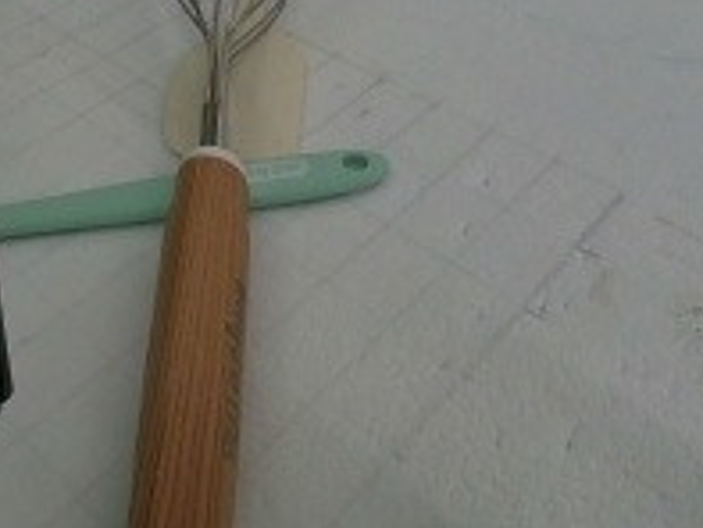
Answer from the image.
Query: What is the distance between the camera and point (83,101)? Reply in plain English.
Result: 22.7 centimeters.
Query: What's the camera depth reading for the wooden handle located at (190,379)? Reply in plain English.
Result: Looks like 13.8 centimeters.
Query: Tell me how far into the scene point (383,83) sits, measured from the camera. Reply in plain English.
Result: Close to 23.2 centimeters.
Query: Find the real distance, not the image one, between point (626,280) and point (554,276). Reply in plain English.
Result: That's roughly 1.6 centimeters.
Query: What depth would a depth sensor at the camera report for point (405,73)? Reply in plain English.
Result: About 23.5 centimeters from the camera.
